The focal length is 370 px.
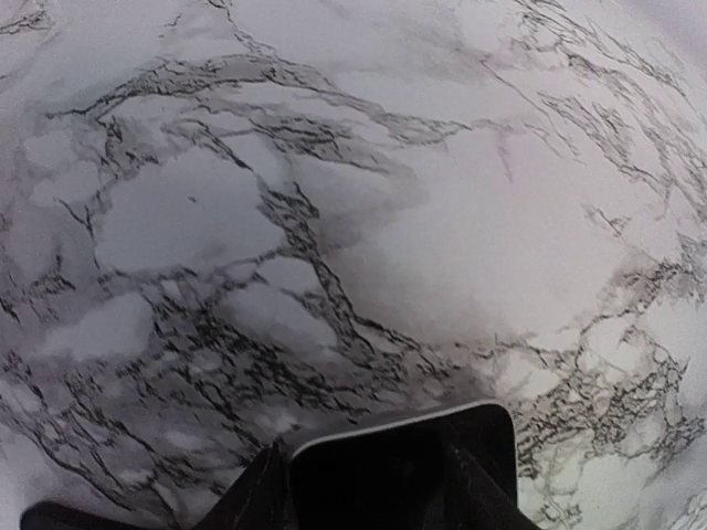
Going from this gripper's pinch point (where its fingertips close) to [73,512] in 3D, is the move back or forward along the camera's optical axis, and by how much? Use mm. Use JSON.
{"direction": "back", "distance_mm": 17}

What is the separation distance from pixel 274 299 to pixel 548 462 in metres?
0.12

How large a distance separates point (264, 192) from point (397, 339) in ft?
0.20

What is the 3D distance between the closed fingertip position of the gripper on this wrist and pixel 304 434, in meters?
0.02

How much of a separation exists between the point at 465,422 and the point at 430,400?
0.047ft

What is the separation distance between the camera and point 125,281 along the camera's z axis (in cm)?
9.5

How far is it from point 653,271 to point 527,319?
9.2cm

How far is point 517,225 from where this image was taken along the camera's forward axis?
0.13 m

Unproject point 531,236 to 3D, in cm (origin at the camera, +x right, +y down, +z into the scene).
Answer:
(6.4, -1.3, 13.0)

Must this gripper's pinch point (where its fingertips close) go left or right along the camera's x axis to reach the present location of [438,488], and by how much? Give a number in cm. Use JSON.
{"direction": "right", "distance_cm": 2.4}

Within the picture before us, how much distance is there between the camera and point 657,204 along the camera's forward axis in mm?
158

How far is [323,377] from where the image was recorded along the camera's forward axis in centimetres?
10.4

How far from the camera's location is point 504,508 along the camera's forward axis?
6.1 centimetres

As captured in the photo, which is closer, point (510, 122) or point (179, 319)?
point (179, 319)

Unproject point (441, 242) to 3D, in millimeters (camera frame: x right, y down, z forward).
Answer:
(26, -10, 120)

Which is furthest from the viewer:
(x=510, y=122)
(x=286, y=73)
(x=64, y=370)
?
(x=510, y=122)

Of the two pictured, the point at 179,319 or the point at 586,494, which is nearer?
the point at 179,319

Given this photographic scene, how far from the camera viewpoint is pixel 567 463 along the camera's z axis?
0.12 metres

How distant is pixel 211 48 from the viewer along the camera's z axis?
0.11 metres

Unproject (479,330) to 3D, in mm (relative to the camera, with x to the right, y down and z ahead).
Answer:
(39, 19, 118)

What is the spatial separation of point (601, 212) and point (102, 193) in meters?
0.20

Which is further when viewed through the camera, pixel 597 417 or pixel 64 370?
pixel 597 417

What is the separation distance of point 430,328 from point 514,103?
10.4 centimetres

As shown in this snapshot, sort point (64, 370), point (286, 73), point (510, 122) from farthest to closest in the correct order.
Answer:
point (510, 122), point (286, 73), point (64, 370)

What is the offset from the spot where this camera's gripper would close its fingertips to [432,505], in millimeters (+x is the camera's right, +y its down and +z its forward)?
(22, 21, 9)

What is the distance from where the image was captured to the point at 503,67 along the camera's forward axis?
14.3cm

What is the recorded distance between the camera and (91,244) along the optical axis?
3.68 inches
